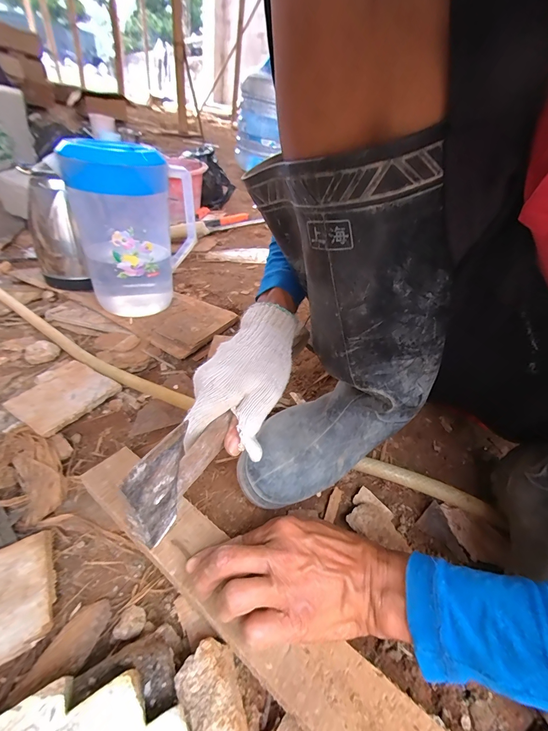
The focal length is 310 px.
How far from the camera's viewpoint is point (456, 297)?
0.798 feet

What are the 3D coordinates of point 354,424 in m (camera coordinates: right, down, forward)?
(0.089, 0.066, 0.347)

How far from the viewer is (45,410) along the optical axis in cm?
42.2

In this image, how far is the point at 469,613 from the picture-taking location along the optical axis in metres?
0.194

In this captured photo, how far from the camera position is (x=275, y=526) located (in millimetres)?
256

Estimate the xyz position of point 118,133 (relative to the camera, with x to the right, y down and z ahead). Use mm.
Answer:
(-527, -787, 1063)

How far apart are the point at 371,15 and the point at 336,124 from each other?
0.040m

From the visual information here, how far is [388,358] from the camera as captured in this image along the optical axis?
0.275 metres

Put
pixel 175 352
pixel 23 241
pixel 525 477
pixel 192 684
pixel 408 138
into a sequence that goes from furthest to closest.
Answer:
pixel 23 241, pixel 175 352, pixel 525 477, pixel 192 684, pixel 408 138

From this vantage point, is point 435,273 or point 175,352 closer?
point 435,273

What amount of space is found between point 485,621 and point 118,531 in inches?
12.74

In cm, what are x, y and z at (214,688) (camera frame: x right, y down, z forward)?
(-4.2, 22.8, 22.1)

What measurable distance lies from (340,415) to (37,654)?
0.331 meters

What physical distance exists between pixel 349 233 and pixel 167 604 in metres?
0.342

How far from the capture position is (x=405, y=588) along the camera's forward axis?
8.81 inches

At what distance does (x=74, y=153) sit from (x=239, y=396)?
0.439 m

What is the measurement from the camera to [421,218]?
18.8 cm

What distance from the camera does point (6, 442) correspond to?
393 mm

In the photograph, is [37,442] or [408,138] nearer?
[408,138]

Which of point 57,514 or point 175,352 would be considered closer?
point 57,514

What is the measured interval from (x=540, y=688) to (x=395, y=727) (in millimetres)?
99

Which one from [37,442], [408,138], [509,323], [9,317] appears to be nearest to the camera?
[408,138]

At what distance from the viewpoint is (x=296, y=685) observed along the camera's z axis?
0.218 meters
